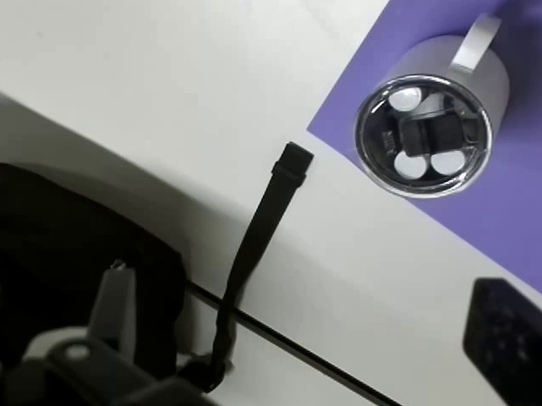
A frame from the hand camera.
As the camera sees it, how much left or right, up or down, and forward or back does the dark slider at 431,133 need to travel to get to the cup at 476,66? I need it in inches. Right: 0.8in / up: 1.5in / back: 0.7in.
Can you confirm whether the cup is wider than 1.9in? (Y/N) Y.
